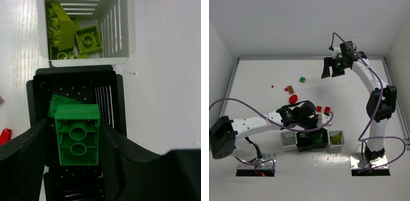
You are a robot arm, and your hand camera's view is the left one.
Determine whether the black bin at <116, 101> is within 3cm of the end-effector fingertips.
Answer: No
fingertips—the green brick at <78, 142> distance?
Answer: ~1.8cm
